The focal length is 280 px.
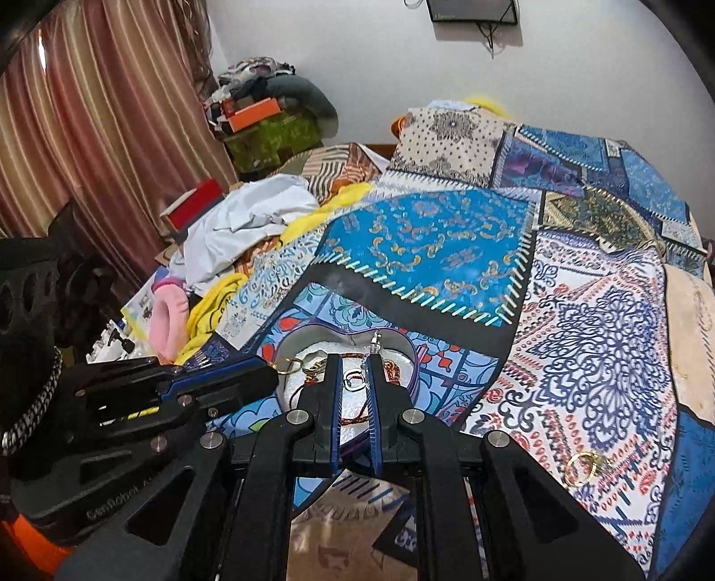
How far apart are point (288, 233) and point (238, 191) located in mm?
506

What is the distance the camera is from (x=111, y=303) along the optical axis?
121.2cm

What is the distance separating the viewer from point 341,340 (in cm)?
20.1

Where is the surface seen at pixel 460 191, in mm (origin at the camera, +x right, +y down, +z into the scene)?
(158, -147, 348)

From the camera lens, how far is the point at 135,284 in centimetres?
131.3

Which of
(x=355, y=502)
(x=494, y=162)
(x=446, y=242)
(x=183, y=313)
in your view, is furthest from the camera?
(x=183, y=313)

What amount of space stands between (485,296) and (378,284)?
0.10 metres

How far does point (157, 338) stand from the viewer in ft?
1.88

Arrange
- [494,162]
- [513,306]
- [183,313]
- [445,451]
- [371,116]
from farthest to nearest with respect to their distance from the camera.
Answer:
[371,116], [183,313], [494,162], [513,306], [445,451]

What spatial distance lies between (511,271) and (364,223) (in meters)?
0.17

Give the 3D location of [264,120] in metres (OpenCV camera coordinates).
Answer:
(-0.450, -0.943, 1.220)

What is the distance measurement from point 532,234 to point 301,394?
0.928 ft

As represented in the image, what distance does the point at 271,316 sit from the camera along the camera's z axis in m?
0.28

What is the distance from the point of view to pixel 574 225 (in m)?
0.28

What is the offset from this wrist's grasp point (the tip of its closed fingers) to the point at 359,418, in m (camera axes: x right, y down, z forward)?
(0.006, 0.038, 0.028)

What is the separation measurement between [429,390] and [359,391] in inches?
2.03

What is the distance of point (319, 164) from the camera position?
0.98 m

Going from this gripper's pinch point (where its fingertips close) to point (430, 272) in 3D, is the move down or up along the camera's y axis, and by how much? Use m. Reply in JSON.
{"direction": "up", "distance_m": 0.059}

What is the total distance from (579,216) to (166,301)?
840 mm

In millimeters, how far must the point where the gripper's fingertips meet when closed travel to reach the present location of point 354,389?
56

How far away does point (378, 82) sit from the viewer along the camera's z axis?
1.17 metres

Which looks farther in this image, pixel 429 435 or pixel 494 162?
pixel 494 162

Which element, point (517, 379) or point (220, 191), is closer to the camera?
point (517, 379)

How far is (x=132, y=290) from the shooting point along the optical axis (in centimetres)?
130.8

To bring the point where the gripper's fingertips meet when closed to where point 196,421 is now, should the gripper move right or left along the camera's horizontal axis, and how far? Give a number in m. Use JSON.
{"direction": "left", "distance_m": 0.063}

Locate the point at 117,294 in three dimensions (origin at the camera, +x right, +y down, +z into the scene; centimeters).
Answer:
(-139.3, -0.6, 123.6)

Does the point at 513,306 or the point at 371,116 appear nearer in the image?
the point at 513,306
